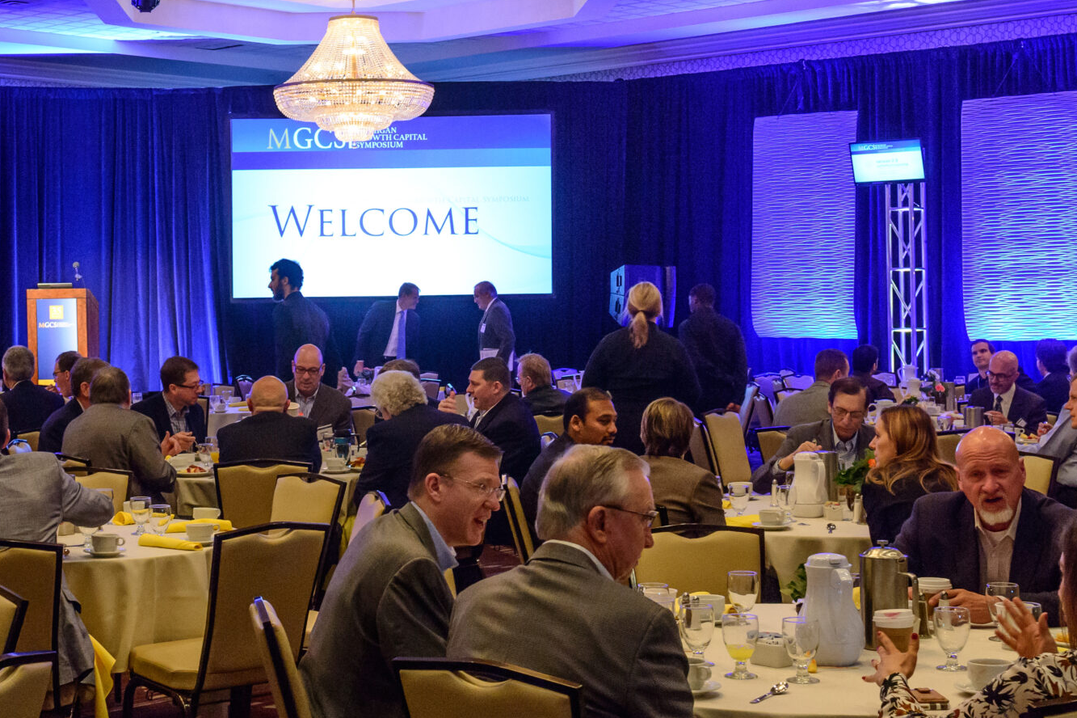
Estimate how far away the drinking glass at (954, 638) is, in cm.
386.3
